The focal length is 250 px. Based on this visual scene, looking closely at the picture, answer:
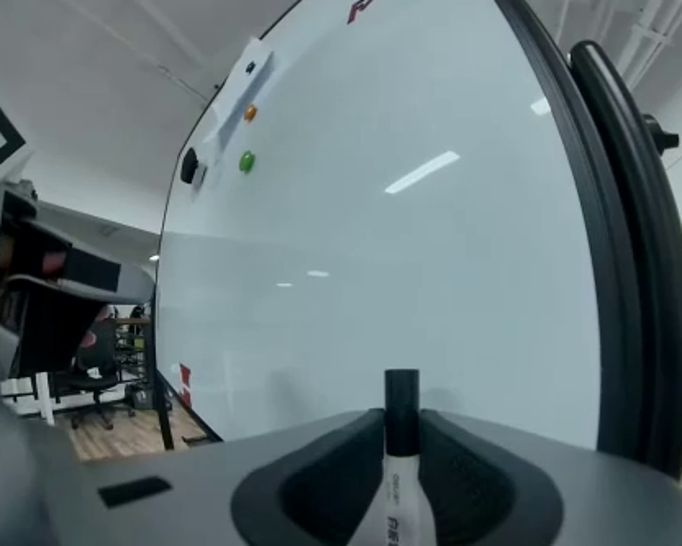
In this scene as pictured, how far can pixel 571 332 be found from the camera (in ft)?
0.24

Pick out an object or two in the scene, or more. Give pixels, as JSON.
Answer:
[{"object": "whiteboard marker", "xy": [391, 525]}]

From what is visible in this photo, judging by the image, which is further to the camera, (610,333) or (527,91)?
(527,91)

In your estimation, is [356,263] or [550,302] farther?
[356,263]

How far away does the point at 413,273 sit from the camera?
13.5 cm

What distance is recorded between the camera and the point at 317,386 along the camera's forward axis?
18.2cm

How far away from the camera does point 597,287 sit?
0.07 m

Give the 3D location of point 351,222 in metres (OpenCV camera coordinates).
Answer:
(0.007, -0.036, 0.176)

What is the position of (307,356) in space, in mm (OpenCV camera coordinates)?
(-28, 66, 194)

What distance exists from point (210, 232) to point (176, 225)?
401mm

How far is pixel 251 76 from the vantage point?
39.1 cm

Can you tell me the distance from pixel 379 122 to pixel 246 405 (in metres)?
0.31

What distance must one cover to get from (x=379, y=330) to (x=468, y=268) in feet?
0.21

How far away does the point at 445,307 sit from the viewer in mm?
119

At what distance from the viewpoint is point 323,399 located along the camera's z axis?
176mm

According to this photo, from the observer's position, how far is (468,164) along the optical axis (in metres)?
0.12

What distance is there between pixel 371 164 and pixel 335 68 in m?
0.16

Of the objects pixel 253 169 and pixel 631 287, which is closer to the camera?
pixel 631 287
